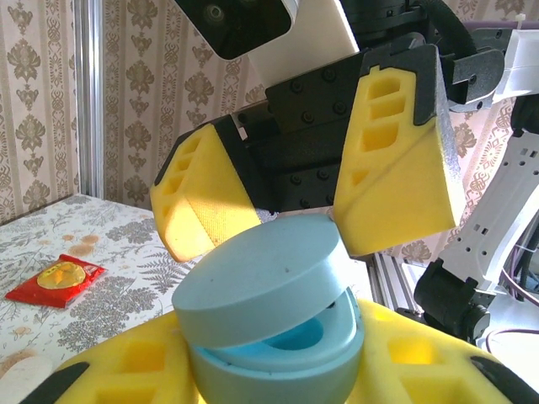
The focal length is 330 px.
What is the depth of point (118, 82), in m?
0.751
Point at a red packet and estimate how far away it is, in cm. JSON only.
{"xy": [56, 285], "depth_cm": 46.6}
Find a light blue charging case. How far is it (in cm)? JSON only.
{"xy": [266, 307], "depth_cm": 5.6}
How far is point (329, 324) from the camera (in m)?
0.067
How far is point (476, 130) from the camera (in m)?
0.660
